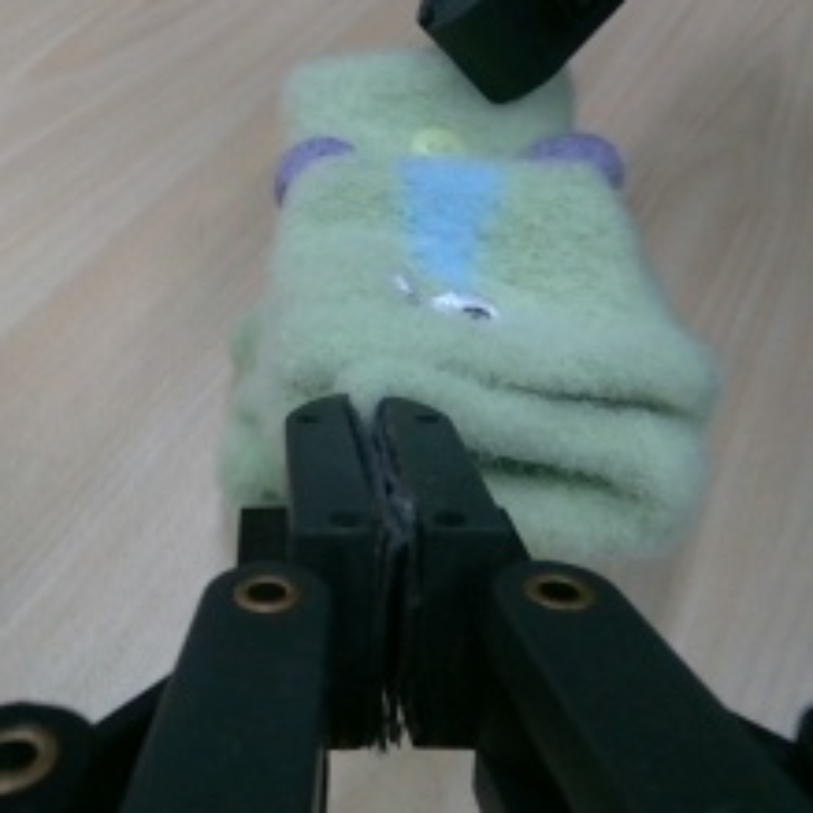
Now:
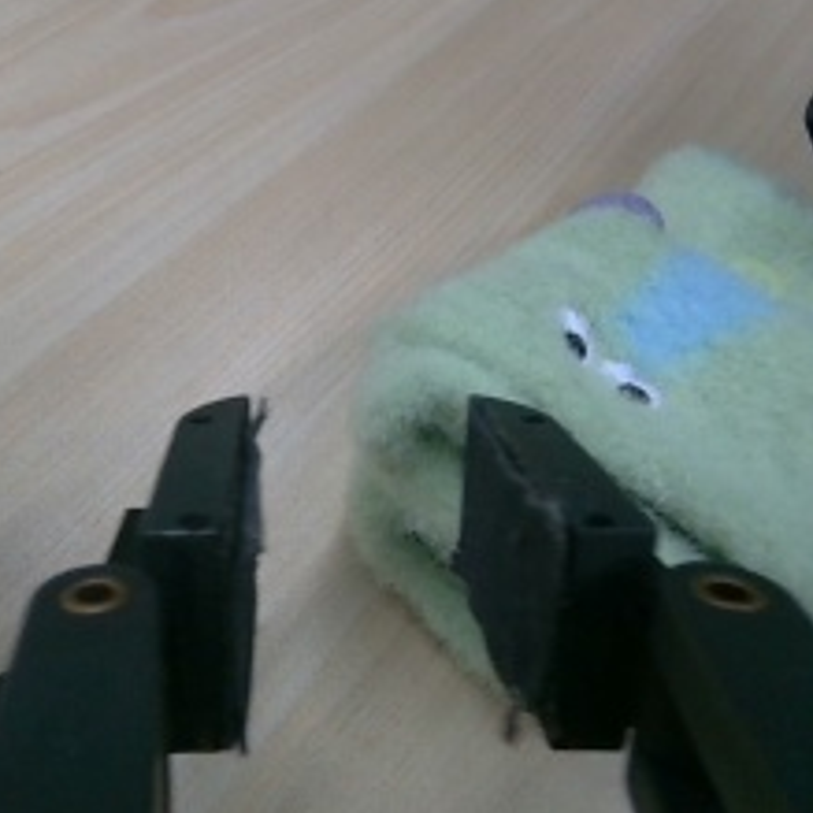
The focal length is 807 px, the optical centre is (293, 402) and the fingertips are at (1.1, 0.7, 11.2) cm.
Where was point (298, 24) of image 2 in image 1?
[170, 68]
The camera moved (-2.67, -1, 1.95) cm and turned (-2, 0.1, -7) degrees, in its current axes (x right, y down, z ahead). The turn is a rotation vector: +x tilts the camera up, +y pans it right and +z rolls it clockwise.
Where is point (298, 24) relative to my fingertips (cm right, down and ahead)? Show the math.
Same point in image 1: (170, 68)
Lens distortion: small
Corrected for the turn = (170, 68) rotated by (2, -0.1, 7) degrees = (211, 22)
Parallax in x = 211 - 298 = -87 px
Pixels from centre = 211 - 293 = -82 px
Depth = (focal length · move right - pixels from centre · move ahead) / parallax = (807 · (-2.67) - (-82) · 1.95) / (-87) = (-2154.69 - (-159.9)) / (-87) = -1994.79 / (-87) = 22.9 cm
Right of the camera = (x - centre x) · depth / focal length = (298 - 293) · 22.9 / 807 = 0.1 cm
Down from the camera = (y - centre y) · depth / focal length = (24 - 402) · 22.9 / 807 = -10.7 cm
From the fingertips = (right, down, depth) - fingertips = (0.1, -10.7, 22.9) - (1.1, 0.7, 11.2) = (-1.0, -11.4, 11.7) cm
Between the fingers? no
